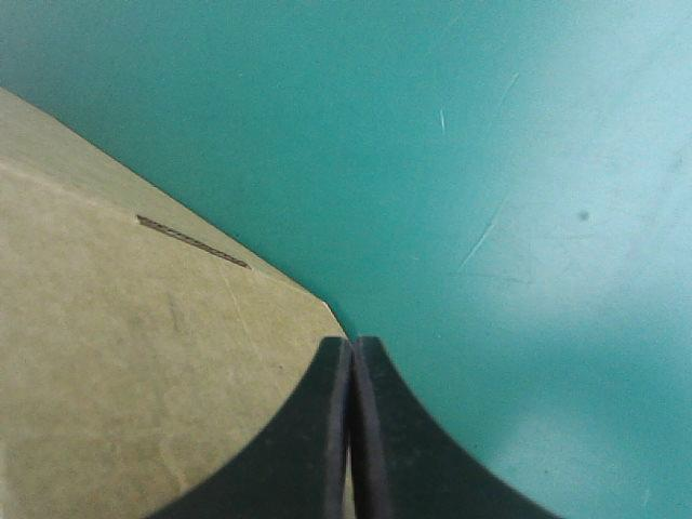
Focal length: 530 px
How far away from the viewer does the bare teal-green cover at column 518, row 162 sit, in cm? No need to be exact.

The bare teal-green cover at column 518, row 162 lies at roughly 23 centimetres from the camera.

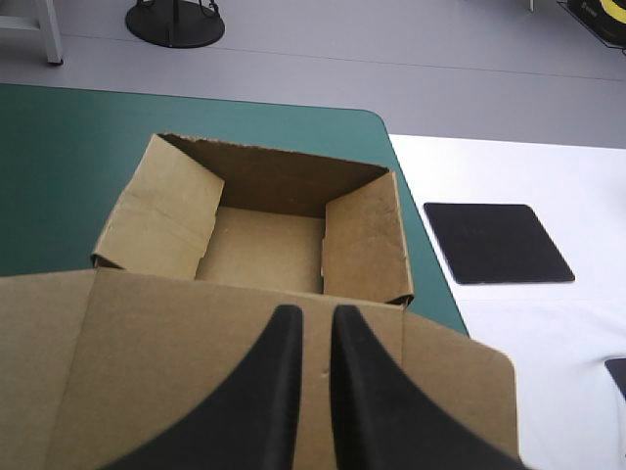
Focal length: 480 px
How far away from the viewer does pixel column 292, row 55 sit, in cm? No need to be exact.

Pixel column 292, row 55 lies at roughly 241 centimetres from the camera.

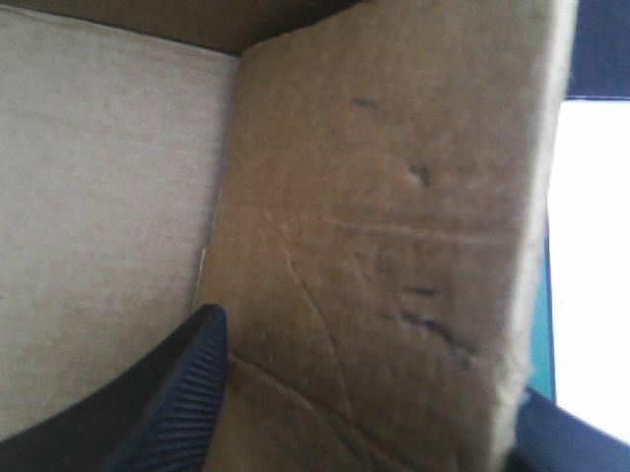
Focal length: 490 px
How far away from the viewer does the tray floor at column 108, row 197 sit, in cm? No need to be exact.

The tray floor at column 108, row 197 lies at roughly 16 centimetres from the camera.

